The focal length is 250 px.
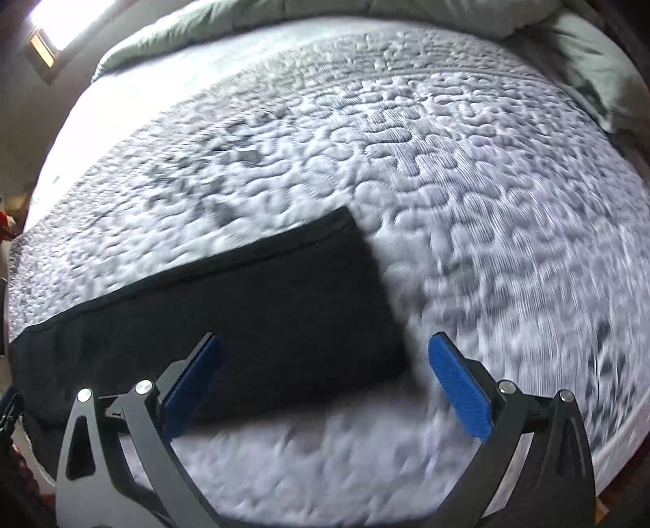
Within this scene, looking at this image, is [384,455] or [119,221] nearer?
[384,455]

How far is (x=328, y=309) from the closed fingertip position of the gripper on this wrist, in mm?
15

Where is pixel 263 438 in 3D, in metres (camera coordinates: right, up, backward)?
(-0.036, -0.095, -0.113)

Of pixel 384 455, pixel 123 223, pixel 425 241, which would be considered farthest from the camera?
pixel 123 223

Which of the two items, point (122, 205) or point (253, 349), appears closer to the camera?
point (253, 349)

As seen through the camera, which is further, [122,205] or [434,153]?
[122,205]

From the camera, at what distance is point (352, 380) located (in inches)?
4.68

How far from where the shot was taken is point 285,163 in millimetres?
166

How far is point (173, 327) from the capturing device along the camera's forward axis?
0.138 metres

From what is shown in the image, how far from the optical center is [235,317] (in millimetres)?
135

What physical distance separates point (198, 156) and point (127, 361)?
18.0cm

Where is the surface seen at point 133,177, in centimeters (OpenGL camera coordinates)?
(-21.6, 10.3, -20.3)

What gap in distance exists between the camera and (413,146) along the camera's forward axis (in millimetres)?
161

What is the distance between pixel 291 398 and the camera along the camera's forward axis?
0.119 meters

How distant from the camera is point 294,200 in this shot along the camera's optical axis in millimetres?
154

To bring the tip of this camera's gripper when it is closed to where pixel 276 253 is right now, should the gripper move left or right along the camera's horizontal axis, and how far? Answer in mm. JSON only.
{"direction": "left", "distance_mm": 31}

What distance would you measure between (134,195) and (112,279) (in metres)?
0.090

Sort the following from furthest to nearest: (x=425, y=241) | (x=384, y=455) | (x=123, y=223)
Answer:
(x=123, y=223), (x=425, y=241), (x=384, y=455)

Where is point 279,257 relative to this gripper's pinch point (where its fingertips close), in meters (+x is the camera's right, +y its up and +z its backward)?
(-0.029, 0.043, -0.014)

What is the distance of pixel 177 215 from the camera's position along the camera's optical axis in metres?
0.166

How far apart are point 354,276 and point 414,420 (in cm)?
8.5

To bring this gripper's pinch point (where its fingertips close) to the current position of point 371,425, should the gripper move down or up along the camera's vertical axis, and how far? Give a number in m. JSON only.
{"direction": "down", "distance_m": 0.044}

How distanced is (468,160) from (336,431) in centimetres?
19.7

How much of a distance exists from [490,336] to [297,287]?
0.111 m

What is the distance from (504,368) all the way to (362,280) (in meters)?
0.096

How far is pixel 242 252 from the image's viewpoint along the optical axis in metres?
0.147

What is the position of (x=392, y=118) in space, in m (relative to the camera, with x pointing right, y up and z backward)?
(0.054, 0.124, -0.174)
